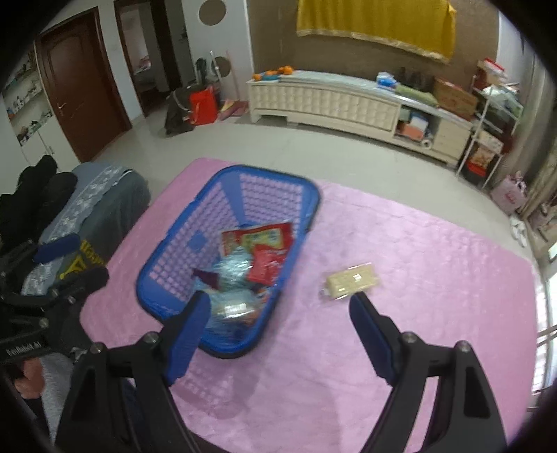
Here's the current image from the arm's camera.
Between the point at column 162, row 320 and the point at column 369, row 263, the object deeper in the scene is the point at column 369, row 263.
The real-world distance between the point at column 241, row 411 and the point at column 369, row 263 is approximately 31.9 cm.
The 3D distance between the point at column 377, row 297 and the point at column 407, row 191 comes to 102.8 cm.
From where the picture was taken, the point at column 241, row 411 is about 23.2 cm away.
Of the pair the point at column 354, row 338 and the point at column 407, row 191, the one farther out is the point at column 407, row 191.
